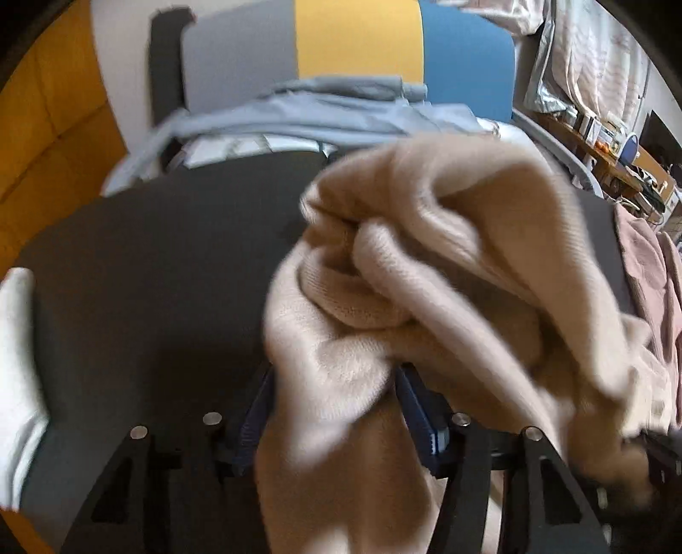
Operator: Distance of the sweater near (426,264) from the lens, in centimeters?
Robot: ~8.9 cm
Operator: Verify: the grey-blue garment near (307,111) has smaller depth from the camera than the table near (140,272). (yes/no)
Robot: No
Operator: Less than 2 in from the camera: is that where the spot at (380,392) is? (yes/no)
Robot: No
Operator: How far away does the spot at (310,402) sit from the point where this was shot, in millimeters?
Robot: ~97 mm
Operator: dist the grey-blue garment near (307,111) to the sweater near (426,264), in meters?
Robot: ~0.596 m
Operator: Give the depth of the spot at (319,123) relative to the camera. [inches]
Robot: ~19.4 in
